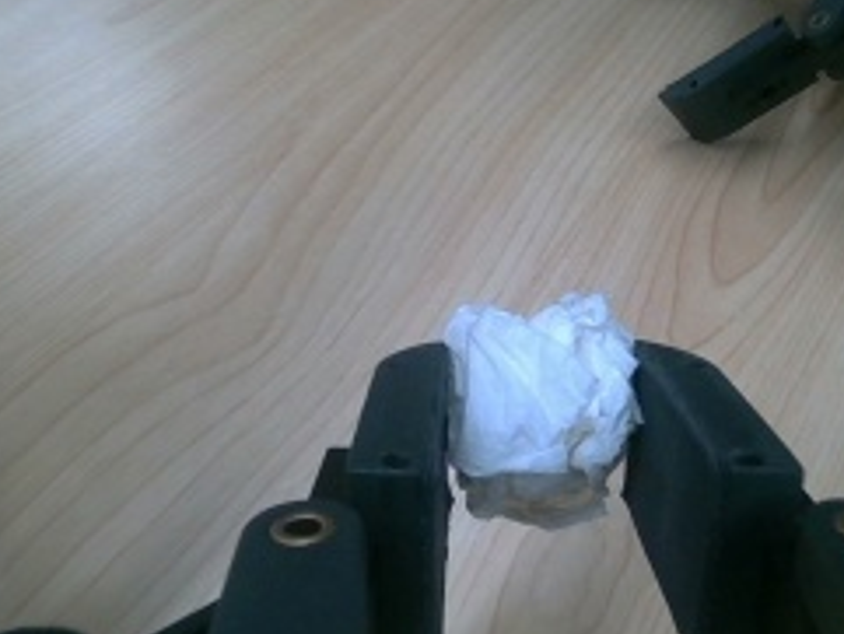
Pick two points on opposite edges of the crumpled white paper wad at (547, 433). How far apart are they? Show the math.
Real size ≈ 3.0 cm
Edges: (540, 311), (553, 528)
Size in the image = √((553 − 540)² + (528 − 311)²) = 217 px
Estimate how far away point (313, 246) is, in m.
0.211
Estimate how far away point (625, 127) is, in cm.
24.5
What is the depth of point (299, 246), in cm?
21.1
